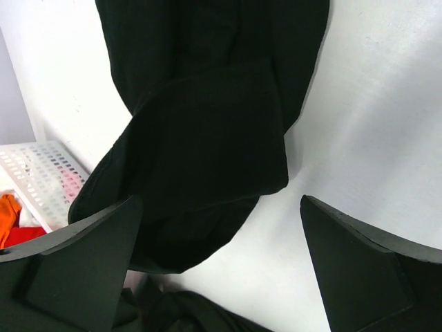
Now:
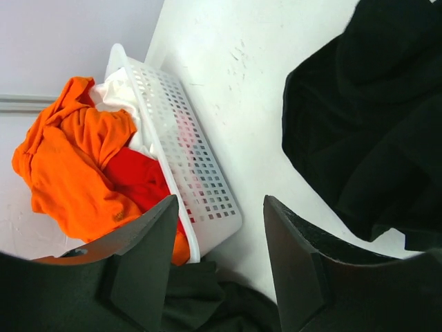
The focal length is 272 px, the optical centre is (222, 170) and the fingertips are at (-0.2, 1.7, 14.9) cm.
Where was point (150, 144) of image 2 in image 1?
[33, 216]
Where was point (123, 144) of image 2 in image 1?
[11, 225]
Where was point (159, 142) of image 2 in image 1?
[36, 212]
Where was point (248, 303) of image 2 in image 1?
[185, 306]
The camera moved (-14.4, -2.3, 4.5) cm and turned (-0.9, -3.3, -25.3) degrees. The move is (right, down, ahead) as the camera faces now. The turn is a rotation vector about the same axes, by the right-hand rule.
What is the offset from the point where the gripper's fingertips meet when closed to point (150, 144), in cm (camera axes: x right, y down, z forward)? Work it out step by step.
Same point in image 1: (33, 216)
Lens distortion: small
Corrected for the turn = (33, 216) rotated by (0.9, 3.3, 25.3) degrees = (54, 132)
Shift in x = 54 − 150 = -96 px
Pixels from centre = 54 − 222 = -168 px
Depth = (focal length × move right − pixels from centre × move ahead) / shift = (272 × (-14.4) − (-168) × 4.5) / (-96) = (-3916.8 − (-756)) / (-96) = -3160.8 / (-96) = 32.9 cm
Right of the camera = (x − centre x) × depth / focal length = (150 − 222) × 32.9 / 272 = -8.7 cm
Down from the camera = (y − centre y) × depth / focal length = (144 − 170) × 32.9 / 272 = -3.1 cm
From the fingertips = (right, down, depth) − fingertips = (-8.7, -3.1, 32.9) − (-0.2, 1.7, 14.9) = (-8.5, -4.8, 18.0) cm
Between the fingers? no
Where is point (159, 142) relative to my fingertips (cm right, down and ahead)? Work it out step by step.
Same point in image 1: (36, 212)
Lens distortion: small
Corrected for the turn = (36, 212) rotated by (0.9, 3.3, 25.3) degrees = (59, 129)
Shift in x = 59 − 159 = -100 px
Pixels from centre = 59 − 222 = -163 px
Depth = (focal length × move right − pixels from centre × move ahead) / shift = (272 × (-14.4) − (-163) × 4.5) / (-100) = (-3916.8 − (-733.5)) / (-100) = -3183.3 / (-100) = 31.8 cm
Right of the camera = (x − centre x) × depth / focal length = (159 − 222) × 31.8 / 272 = -7.4 cm
Down from the camera = (y − centre y) × depth / focal length = (142 − 170) × 31.8 / 272 = -3.3 cm
From the fingertips = (right, down, depth) − fingertips = (-7.4, -3.3, 31.8) − (-0.2, 1.7, 14.9) = (-7.2, -5.0, 16.9) cm
Between the fingers? no
